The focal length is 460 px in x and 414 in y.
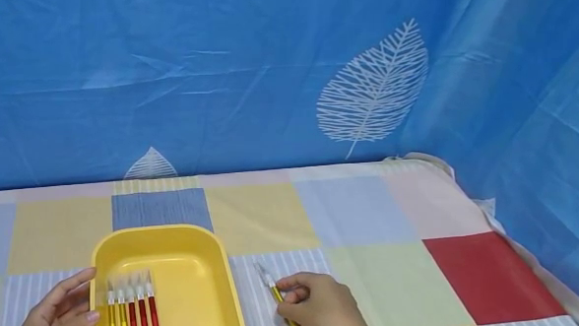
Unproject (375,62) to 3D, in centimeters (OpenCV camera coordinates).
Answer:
(10.8, -14.9, 68.2)

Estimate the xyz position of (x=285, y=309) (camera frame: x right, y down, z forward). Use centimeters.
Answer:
(-0.5, 19.1, 55.3)

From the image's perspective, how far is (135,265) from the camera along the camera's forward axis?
562 mm

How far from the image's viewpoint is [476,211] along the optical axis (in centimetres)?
77.3

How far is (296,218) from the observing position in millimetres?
710

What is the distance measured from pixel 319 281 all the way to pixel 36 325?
319 mm

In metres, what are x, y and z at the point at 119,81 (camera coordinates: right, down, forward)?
(-0.218, -0.120, 0.576)

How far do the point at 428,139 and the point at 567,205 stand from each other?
244 mm

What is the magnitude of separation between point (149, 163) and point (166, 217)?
106 millimetres

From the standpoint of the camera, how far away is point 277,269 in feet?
2.060

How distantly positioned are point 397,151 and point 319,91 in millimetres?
230

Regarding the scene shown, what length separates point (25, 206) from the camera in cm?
61.9

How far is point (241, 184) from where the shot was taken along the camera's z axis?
745 millimetres

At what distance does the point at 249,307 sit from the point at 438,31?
47.1 cm

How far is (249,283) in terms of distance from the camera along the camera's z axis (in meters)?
0.603

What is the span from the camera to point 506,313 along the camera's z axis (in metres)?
0.654

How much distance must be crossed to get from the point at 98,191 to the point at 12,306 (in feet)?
0.761

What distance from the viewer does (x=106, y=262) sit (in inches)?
21.24
